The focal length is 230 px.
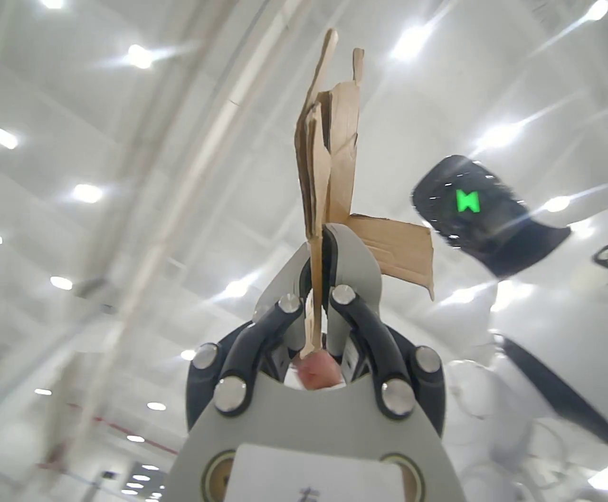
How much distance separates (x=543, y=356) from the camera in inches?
10.40

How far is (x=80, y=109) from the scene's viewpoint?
288.8 cm

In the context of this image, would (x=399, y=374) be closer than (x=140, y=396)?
Yes

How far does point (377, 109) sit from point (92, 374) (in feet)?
26.076

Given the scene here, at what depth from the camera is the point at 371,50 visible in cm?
339.6

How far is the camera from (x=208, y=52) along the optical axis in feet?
9.830

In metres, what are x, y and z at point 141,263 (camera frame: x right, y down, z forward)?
(-3.422, 0.409, 4.419)

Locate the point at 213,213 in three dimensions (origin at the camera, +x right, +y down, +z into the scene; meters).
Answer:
(-1.855, -0.562, 4.299)

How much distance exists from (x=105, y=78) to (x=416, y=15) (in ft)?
14.662

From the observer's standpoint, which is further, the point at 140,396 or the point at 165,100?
the point at 140,396

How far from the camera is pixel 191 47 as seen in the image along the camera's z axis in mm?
2932

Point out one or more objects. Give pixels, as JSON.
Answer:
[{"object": "carton", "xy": [328, 142]}]

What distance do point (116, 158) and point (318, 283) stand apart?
480.9cm

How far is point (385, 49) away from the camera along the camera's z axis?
337.5cm

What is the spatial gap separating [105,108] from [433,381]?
4.656 m

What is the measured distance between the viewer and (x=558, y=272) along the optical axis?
282mm

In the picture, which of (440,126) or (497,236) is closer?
(497,236)

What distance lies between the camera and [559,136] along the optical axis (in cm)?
336.5
